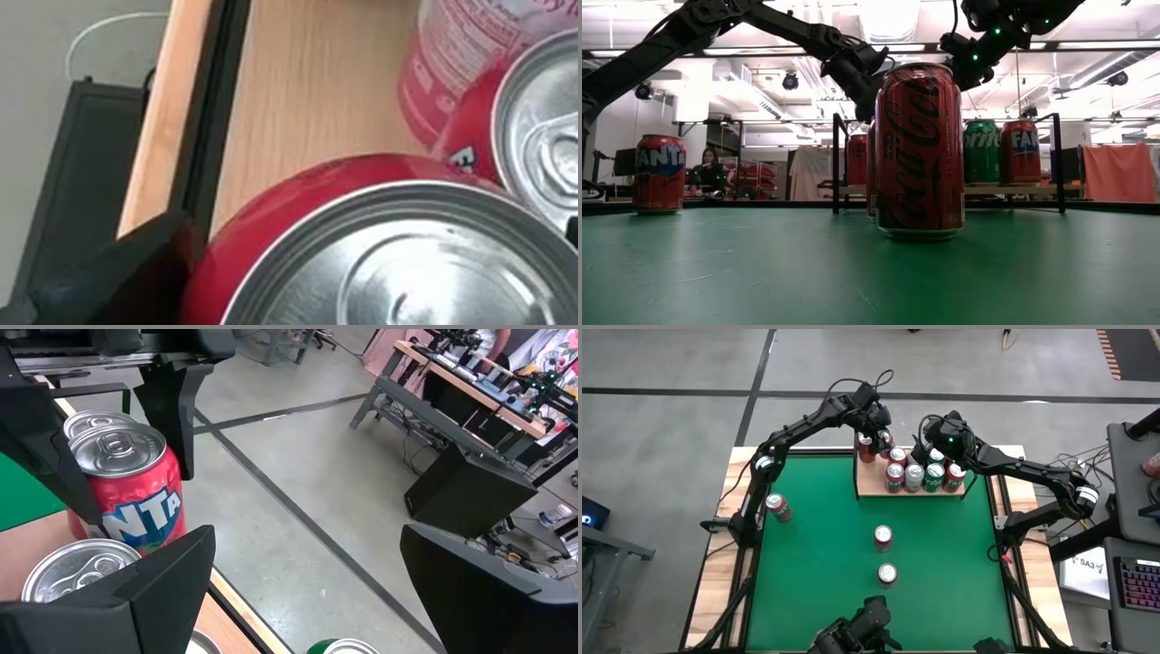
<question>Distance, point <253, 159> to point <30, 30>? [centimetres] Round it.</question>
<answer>About 115cm.</answer>
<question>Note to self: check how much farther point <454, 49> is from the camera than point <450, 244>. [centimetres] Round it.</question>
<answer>About 10cm.</answer>
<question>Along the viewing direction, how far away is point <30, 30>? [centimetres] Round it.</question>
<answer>About 127cm.</answer>
